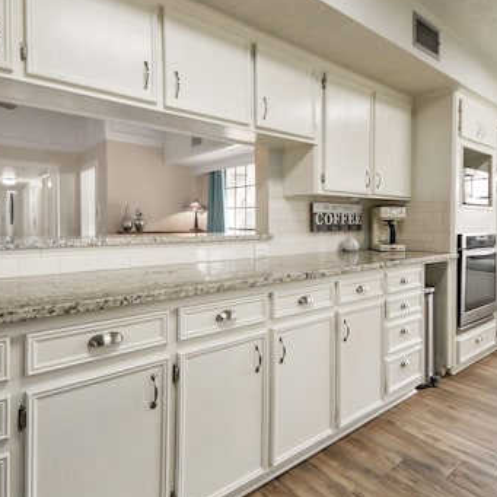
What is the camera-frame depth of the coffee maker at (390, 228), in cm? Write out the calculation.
Edges: (388, 205), (388, 251)
Physical span across the view ~ 37.7 cm
Span in pixels = 251 - 205 = 46 px
Focal length ~ 380 px
Distance = focal length * physical span / span in pixels = 380 * 37.7 / 46 = 311.4 cm
